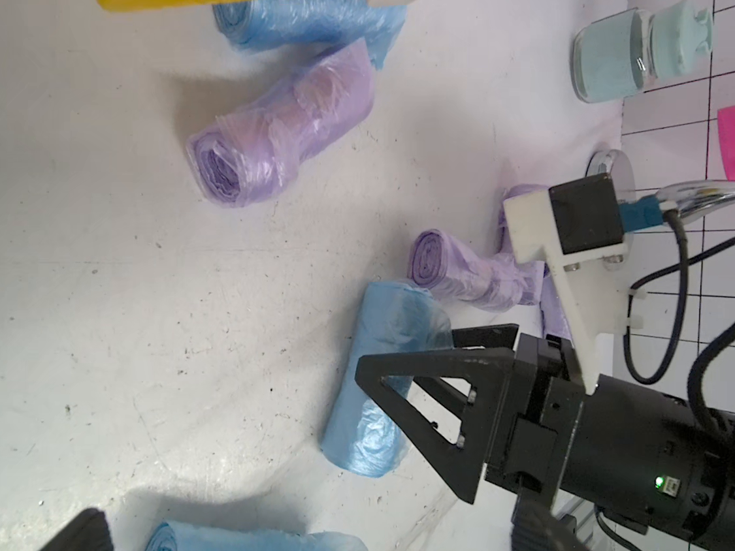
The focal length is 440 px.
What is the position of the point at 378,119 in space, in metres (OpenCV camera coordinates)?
(0.005, -0.094, 0.286)

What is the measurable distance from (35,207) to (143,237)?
0.134 feet

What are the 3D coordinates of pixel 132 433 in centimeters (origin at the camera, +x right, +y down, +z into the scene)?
(-9.9, 6.3, 17.3)

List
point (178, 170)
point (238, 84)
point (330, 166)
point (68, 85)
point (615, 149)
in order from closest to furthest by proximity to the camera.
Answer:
point (68, 85) < point (178, 170) < point (238, 84) < point (330, 166) < point (615, 149)

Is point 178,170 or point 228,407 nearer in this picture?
point 178,170

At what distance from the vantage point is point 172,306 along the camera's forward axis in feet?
0.603

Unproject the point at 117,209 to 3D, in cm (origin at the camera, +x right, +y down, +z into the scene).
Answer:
(-10.1, -2.5, 16.4)

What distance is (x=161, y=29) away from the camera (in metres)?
0.175

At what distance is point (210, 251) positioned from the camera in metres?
0.198

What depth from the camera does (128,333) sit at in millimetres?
170

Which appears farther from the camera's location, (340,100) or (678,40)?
(678,40)

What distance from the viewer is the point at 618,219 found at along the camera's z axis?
0.691ft

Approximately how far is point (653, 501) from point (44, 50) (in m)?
0.295

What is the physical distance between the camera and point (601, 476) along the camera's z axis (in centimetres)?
21.4

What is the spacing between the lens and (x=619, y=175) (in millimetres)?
590

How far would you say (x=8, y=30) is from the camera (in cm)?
13.3

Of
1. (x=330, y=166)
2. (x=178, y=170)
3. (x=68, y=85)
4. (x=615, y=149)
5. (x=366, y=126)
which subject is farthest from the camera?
(x=615, y=149)

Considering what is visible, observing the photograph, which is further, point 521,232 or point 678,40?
point 678,40

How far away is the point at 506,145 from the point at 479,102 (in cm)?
5.7

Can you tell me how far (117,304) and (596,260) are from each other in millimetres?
223

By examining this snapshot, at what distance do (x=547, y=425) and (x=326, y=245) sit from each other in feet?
0.444

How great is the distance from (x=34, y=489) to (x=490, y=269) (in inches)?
11.46

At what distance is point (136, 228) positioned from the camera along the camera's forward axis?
17.0 centimetres
